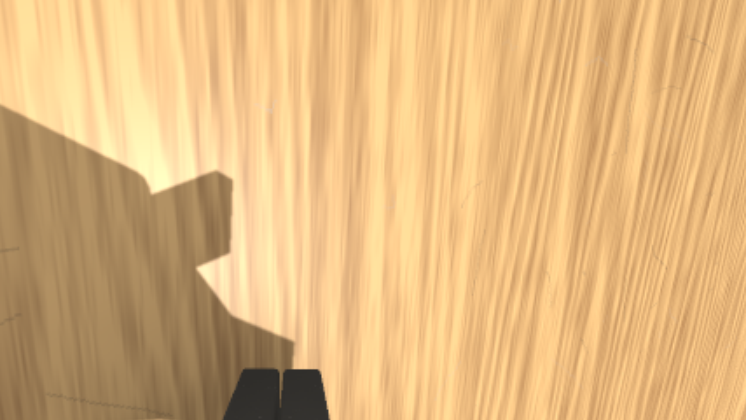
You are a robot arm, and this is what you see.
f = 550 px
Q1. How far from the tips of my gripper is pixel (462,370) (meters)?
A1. I estimate 0.066 m.

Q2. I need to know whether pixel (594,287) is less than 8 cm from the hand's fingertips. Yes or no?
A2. no

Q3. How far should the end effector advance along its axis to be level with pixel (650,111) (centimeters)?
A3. Roughly 6.6 cm.

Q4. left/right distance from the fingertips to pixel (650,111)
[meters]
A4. Something like 0.118 m to the right.

